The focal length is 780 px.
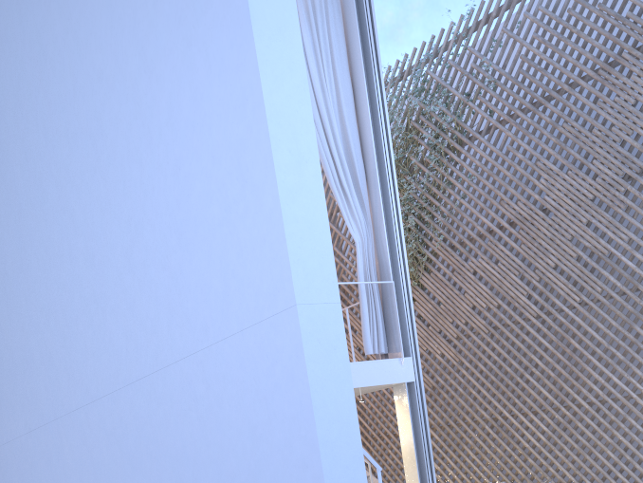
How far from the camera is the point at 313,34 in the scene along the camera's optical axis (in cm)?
596

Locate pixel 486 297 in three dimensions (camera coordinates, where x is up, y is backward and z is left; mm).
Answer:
(-439, -7294, -1448)

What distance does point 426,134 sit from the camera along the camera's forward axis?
799 centimetres

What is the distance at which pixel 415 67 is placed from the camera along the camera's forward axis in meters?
8.23

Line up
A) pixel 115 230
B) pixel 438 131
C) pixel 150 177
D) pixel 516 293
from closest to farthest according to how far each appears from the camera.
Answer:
1. pixel 150 177
2. pixel 115 230
3. pixel 516 293
4. pixel 438 131

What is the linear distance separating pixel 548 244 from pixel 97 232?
3.73m

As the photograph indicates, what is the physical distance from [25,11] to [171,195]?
6.67 ft

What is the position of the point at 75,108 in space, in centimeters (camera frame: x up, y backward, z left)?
(61, -479, 127)

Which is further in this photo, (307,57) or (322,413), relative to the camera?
(307,57)

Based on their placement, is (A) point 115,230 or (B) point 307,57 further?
(B) point 307,57

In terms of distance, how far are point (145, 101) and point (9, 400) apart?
4145 mm

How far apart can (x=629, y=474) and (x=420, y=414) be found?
1.96 meters

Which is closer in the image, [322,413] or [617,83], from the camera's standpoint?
[322,413]

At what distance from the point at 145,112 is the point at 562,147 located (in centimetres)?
386

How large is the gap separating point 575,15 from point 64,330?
4333 millimetres

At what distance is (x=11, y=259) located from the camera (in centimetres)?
635

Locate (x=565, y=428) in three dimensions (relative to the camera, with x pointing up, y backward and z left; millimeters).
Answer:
(-1431, -6580, -2065)

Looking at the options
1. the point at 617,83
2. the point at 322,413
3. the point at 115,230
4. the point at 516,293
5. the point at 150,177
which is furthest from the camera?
the point at 516,293

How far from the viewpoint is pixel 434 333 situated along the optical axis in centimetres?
775

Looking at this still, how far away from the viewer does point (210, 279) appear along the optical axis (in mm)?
3560

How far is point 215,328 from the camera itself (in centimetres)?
354

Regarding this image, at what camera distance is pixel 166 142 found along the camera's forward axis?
12.6 feet

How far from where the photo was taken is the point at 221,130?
3.41 metres
